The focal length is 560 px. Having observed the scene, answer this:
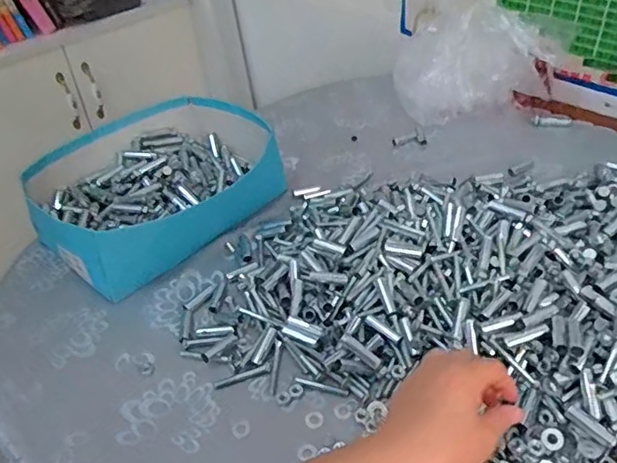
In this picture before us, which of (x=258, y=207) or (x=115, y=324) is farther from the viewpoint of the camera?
(x=258, y=207)

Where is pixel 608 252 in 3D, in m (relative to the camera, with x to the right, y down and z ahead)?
(0.307, 0.022, 0.575)

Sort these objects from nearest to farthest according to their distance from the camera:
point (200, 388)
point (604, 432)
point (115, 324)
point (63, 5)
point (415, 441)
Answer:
point (415, 441), point (604, 432), point (200, 388), point (115, 324), point (63, 5)

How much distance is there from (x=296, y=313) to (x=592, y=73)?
625 mm

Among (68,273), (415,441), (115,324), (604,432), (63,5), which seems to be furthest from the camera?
(63,5)

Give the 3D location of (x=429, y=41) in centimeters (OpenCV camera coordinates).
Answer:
(18.5, -29.0, 85.5)

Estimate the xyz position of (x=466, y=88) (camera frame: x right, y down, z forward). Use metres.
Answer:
(0.238, -0.217, 0.846)

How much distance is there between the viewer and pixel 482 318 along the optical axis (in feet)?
1.679

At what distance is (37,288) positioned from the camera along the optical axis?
25.36 inches

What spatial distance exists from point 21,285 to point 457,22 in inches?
26.20

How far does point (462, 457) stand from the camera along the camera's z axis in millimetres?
373

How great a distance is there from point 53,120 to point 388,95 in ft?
2.484

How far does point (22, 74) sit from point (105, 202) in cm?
64.2

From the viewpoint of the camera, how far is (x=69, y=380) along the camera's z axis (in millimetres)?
540

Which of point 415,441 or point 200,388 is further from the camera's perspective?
point 200,388

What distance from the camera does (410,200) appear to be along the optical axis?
65.0 centimetres

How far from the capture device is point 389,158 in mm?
806

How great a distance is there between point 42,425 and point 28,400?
1.43 inches

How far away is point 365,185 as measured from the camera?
74.1cm

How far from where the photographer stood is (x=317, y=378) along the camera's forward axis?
52.1cm

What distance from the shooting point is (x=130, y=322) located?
0.591 m

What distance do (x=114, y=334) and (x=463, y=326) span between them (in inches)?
13.94

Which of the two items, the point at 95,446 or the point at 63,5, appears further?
the point at 63,5
